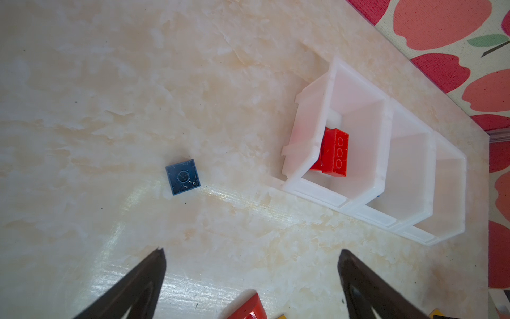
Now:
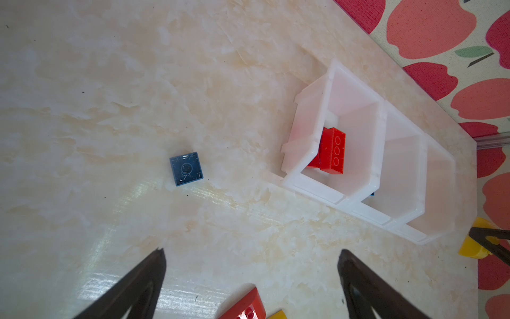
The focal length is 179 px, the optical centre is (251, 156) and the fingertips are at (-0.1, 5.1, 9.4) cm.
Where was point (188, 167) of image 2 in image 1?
[185, 175]
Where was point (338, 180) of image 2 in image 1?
[340, 182]
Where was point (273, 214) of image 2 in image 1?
[274, 219]
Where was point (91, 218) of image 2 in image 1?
[88, 229]
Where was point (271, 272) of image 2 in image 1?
[273, 277]
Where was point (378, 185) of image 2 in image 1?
[383, 189]
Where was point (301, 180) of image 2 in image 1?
[302, 184]
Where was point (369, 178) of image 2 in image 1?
[373, 181]
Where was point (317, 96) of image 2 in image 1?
[318, 97]
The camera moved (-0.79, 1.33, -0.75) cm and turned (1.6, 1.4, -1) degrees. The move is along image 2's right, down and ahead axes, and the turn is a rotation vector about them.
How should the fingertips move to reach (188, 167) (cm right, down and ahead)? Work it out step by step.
Match in image 1: (185, 175)
Lens distortion: small
Corrected for the turn = (185, 175) rotated by (-1.6, -1.4, 1) degrees = (179, 179)
Shift in y = 179 − 167 = 12 px
Pixels from centre = 179 − 156 = 23 px
Depth = (focal length × move down − pixels from centre × move ahead) ÷ shift = (179 × 1.33 − 23 × (-0.75)) ÷ 12 = (238.07 − (-17.25)) ÷ 12 = 255.32 ÷ 12 = 21.3 cm
Right of the camera = (x − centre x) × depth ÷ focal length = (188 − 251) × 21.3 ÷ 179 = -7.5 cm
Down from the camera = (y − centre y) × depth ÷ focal length = (167 − 156) × 21.3 ÷ 179 = 1.3 cm
Offset = (right, down, depth) − fingertips = (-7.5, 1.3, 21.3) − (-0.1, 5.1, 9.4) = (-7.4, -3.8, 11.9) cm
Between the fingers? no
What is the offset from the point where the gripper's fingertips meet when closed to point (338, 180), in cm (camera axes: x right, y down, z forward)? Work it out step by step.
Match in image 1: (340, 182)
Lens distortion: small
Corrected for the turn = (340, 182) rotated by (-1.6, -1.4, 1) degrees = (334, 188)
Shift in y = 188 − 180 = 8 px, too small to triangulate
Estimated depth ≈ 30.8 cm
Right of the camera ≈ 15.0 cm
Down from the camera ≈ 3.9 cm
Offset = (right, down, depth) − fingertips = (15.0, 3.9, 30.8) − (-0.1, 5.1, 9.4) = (15.1, -1.2, 21.4) cm
Between the fingers? no
